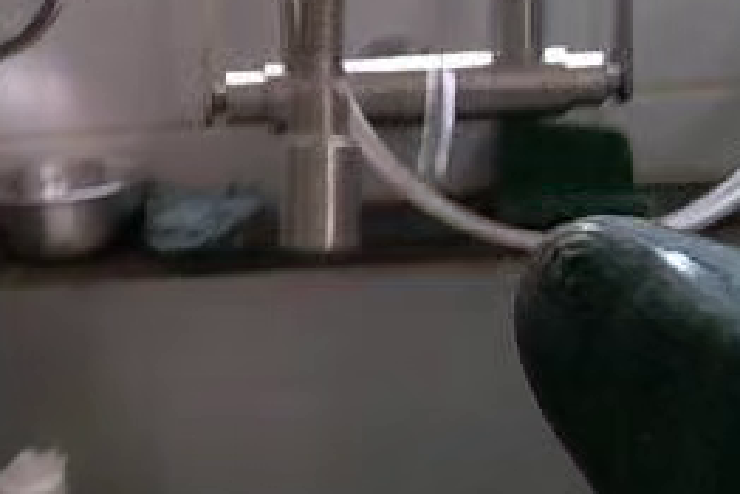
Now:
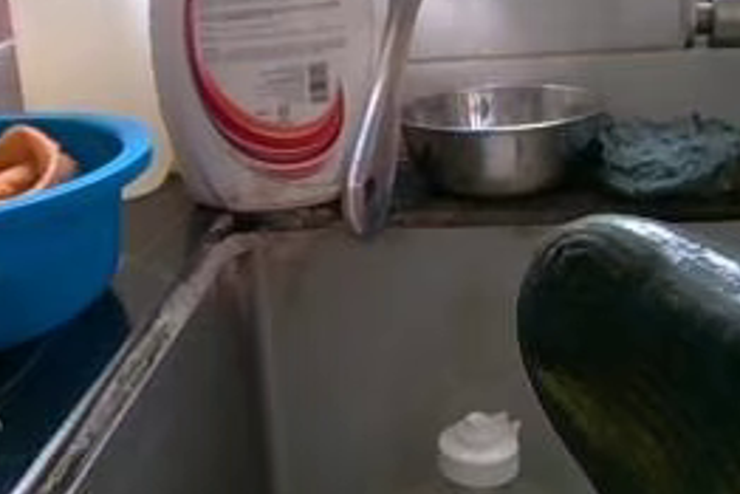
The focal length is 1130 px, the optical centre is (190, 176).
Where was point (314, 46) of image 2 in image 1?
out of view
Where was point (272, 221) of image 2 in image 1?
out of view
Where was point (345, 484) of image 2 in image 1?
out of view
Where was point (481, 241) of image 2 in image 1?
[44, 299]
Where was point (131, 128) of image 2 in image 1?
out of view
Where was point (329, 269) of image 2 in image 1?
out of view
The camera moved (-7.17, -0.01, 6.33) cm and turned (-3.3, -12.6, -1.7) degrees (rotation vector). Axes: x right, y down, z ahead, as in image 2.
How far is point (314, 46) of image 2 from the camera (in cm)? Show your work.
In image 1: out of view, so can't triangulate
Depth by eye ≈ 45.8 cm
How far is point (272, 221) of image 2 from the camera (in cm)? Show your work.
In image 1: out of view, so can't triangulate
Depth by eye ≈ 47.9 cm
